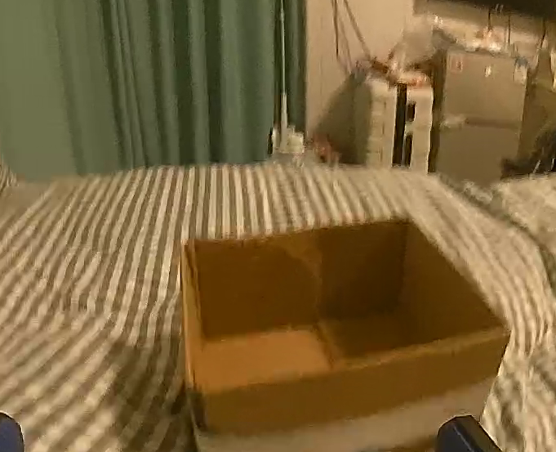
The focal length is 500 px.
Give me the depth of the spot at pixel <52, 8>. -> 155 cm
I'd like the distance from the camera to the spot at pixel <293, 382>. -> 28 cm
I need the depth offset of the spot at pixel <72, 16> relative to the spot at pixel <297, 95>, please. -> -63 cm
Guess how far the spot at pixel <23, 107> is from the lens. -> 137 cm
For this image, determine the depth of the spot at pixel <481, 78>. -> 195 cm
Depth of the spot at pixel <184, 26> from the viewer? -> 225 cm
